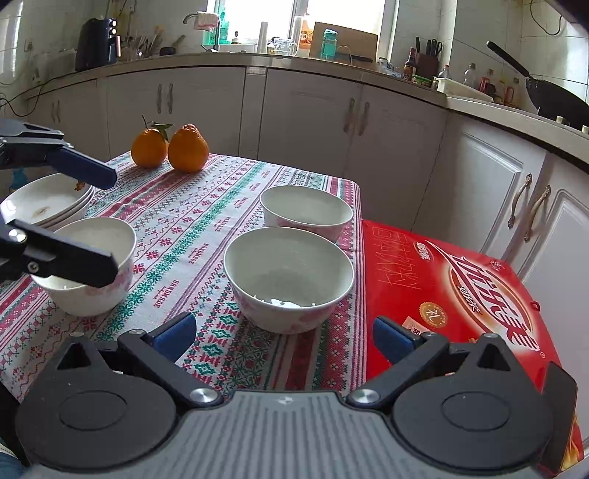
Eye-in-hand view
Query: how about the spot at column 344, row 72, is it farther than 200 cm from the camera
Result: no
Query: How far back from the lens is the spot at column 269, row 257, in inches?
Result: That's 10.4 in.
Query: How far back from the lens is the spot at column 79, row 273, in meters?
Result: 0.089 m or so.
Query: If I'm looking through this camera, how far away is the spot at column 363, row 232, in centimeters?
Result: Close to 40.8 cm.
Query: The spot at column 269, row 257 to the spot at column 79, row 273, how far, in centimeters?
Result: approx 18.9 cm
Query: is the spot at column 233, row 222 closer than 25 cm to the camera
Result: no
